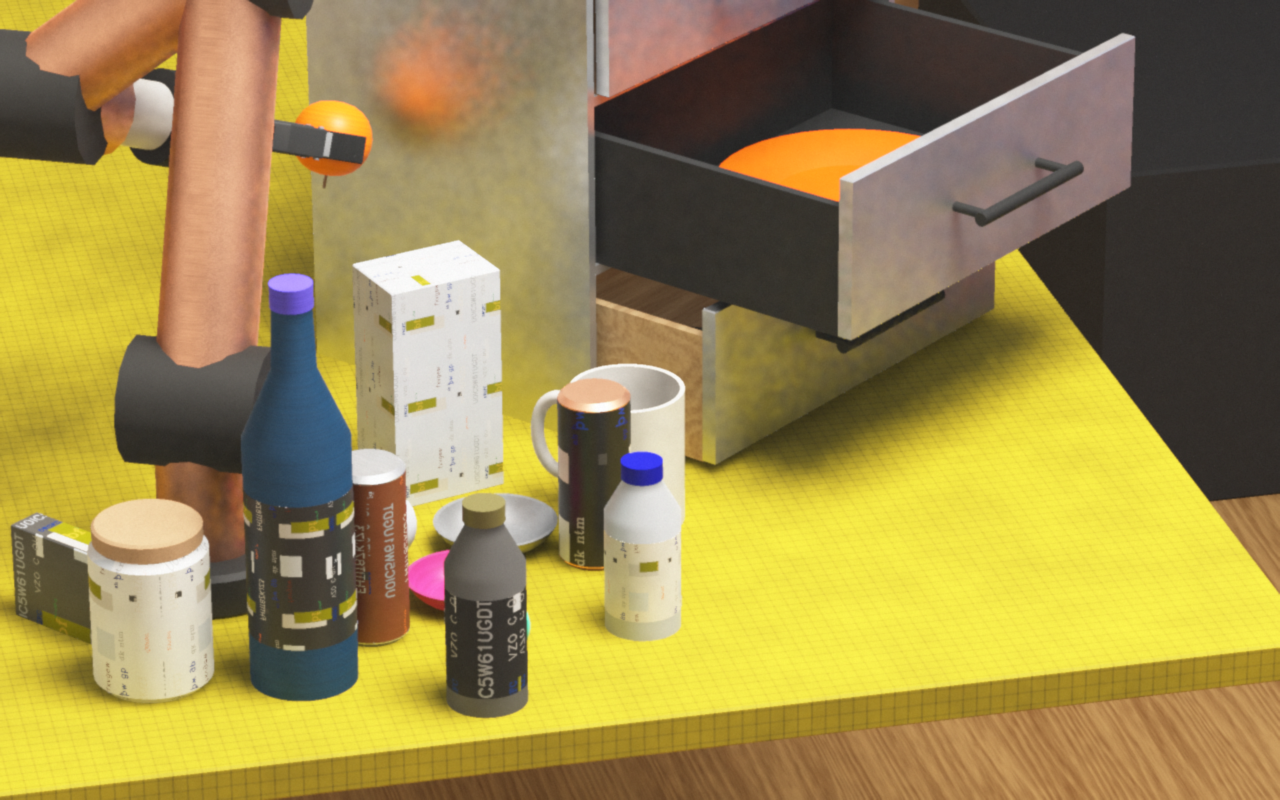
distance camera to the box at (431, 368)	407 cm
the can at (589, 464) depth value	397 cm
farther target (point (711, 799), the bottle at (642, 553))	point (711, 799)
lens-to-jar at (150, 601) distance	379 cm
